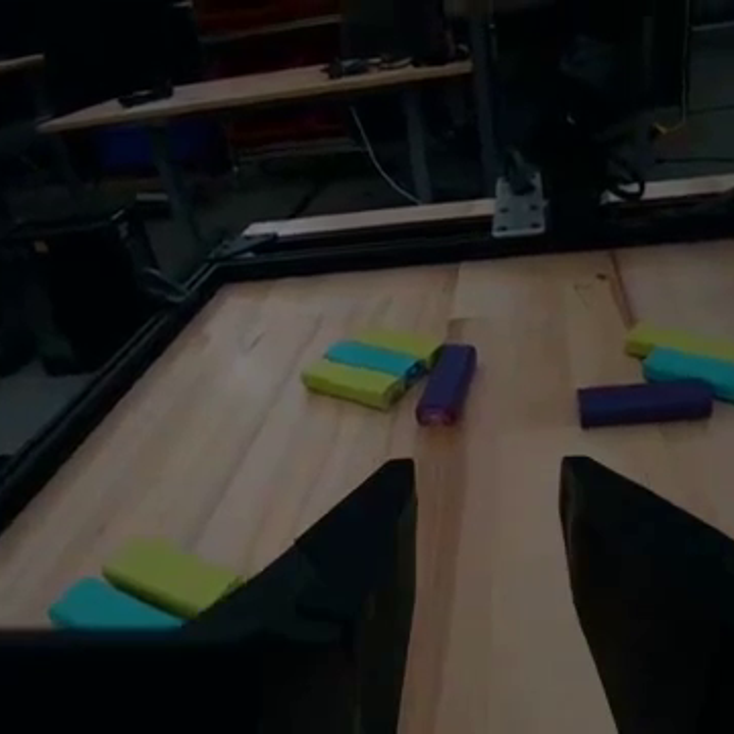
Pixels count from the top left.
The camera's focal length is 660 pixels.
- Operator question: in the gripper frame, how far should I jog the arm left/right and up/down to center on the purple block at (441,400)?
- 0.004 m left / 0.104 m down.
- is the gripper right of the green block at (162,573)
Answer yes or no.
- Yes.
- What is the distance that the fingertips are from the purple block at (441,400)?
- ~0.309 m.
